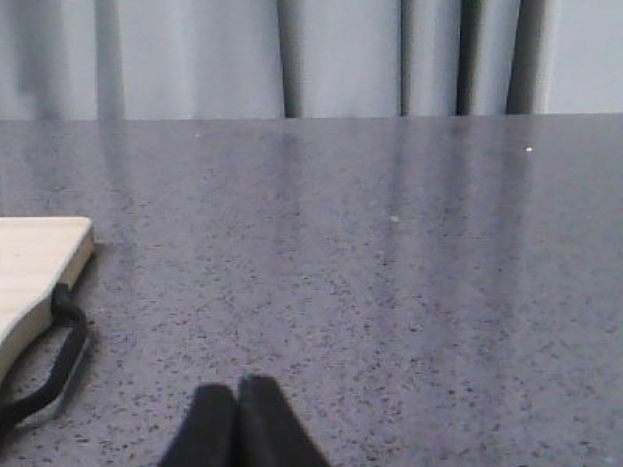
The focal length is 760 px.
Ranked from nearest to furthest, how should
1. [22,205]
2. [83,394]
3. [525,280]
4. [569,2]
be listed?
[83,394], [525,280], [22,205], [569,2]

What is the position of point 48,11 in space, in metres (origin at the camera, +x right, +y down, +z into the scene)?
(-0.253, -0.214, 0.716)

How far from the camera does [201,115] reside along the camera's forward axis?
73.7 centimetres

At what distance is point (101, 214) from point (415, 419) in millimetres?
277

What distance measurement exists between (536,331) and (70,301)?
8.34 inches

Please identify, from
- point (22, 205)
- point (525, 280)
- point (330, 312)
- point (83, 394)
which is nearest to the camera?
point (83, 394)

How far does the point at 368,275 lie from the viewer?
40.5cm

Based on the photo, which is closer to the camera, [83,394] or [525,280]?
[83,394]

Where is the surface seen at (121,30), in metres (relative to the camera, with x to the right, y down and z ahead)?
(-0.182, -0.196, 0.720)

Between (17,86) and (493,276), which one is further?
(17,86)

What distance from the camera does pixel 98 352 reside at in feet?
1.07

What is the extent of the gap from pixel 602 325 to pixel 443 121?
1.286 ft

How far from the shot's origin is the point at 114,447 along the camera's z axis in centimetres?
26.7

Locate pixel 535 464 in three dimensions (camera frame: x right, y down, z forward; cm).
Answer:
(7.5, 7.8, 26.7)

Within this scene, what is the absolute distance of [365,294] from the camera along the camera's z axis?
1.264 ft

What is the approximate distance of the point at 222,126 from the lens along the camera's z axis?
708 millimetres

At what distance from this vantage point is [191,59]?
71.5cm

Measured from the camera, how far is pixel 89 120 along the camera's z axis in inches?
28.64

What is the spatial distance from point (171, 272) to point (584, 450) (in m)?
0.22

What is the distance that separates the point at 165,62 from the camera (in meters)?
0.73

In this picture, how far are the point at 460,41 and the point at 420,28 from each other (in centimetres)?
4.8

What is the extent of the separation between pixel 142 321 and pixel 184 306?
24 mm
